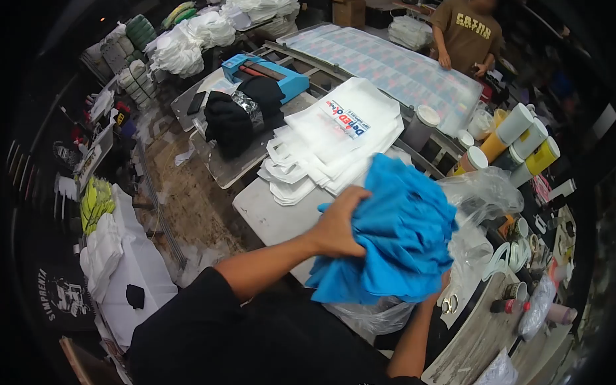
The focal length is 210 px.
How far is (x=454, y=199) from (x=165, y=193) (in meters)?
2.27

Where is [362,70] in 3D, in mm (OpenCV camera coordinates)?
(288, -672, 949)

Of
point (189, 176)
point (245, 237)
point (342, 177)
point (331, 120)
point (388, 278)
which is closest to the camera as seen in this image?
point (388, 278)

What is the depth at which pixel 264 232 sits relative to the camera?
2.105 ft

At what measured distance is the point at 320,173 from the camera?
2.192 ft

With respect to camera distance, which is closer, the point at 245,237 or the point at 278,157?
the point at 278,157

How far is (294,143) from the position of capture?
74.2cm

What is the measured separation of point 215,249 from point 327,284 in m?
1.40

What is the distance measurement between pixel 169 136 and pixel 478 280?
123.21 inches

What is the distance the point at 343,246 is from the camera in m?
0.29

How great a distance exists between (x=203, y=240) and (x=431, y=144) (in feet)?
6.59

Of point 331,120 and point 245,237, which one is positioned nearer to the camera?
point 331,120

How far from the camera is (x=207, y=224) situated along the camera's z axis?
156.4 cm

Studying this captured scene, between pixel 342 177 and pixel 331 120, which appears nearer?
pixel 342 177

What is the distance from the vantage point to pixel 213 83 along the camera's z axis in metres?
1.01

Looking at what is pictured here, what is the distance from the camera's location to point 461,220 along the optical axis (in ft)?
1.77

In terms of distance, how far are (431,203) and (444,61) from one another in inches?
47.70

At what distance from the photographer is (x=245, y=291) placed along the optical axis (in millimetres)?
290

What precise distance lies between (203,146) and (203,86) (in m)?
0.53

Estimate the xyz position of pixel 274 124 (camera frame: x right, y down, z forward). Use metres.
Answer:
(-0.131, -0.264, 0.756)

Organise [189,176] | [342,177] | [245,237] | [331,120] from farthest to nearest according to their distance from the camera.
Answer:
[189,176] > [245,237] > [331,120] > [342,177]

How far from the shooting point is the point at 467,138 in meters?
0.72

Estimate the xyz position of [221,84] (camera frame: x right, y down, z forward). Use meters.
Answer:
(-0.501, -0.616, 0.979)
